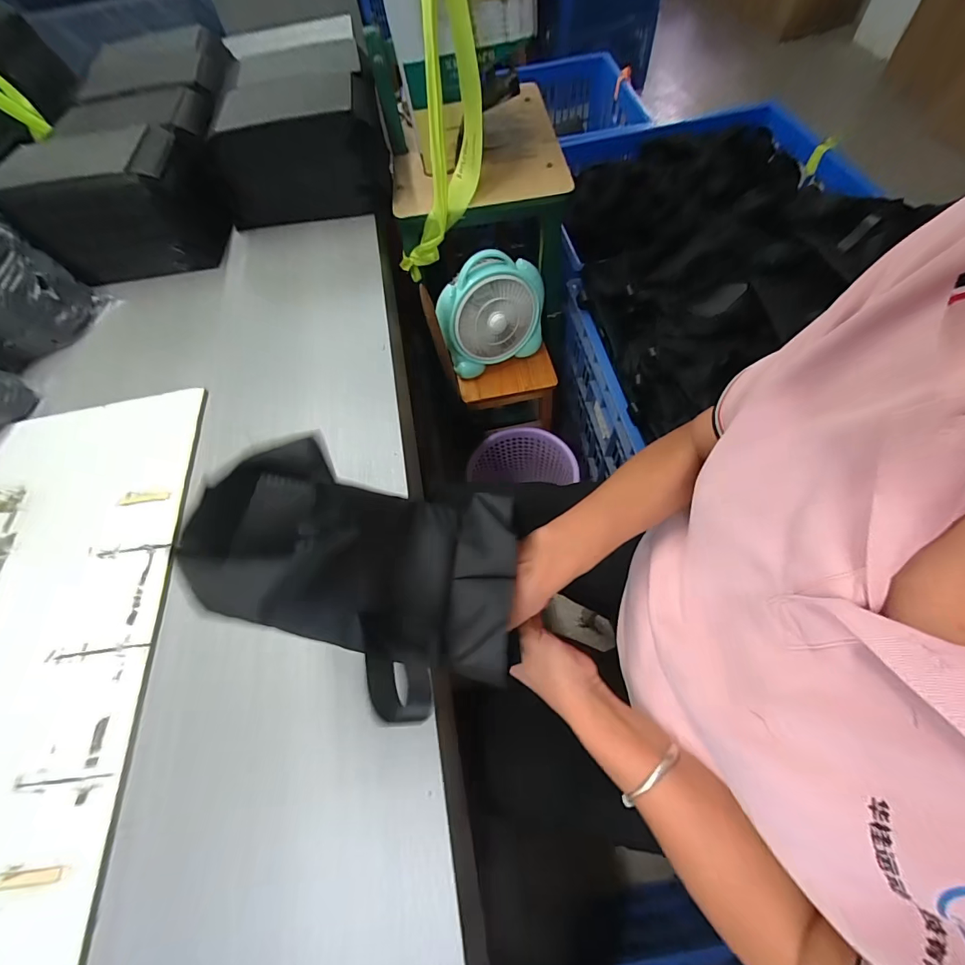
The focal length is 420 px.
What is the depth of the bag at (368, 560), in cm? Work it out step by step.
Opposite edges: (177, 545), (516, 654)
True size: about 26.9 cm
Size in the image = sqrt((516 - 177)^2 + (654 - 545)^2) = 356 px
Depth = focal length * true size / size in the image = 420 * 26.9 / 356 = 31.7 cm
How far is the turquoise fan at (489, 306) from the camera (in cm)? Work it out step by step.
Opposite edges: (480, 250), (480, 375)
True size: about 26.6 cm
Size in the image = 375 - 250 = 125 px
Depth = focal length * true size / size in the image = 420 * 26.6 / 125 = 89.4 cm
